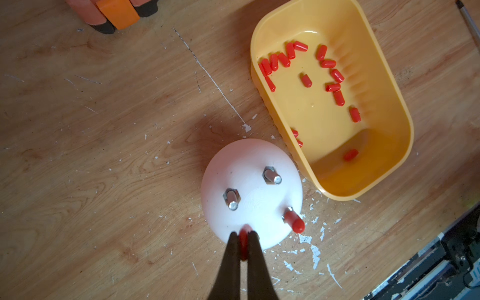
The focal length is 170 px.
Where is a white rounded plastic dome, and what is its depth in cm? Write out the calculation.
Position in the image: (235, 168)
Edges: (201, 184), (302, 201)
Apparent size = √((302 - 201)² + (201 - 184)²) = 102 px
Actual size ≈ 10.6 cm
Distance = focal length · actual size / apparent size = 170 · 10.6 / 102 = 17.7 cm
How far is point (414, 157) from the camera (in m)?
0.310
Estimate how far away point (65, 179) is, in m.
0.229
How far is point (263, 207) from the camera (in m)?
0.156
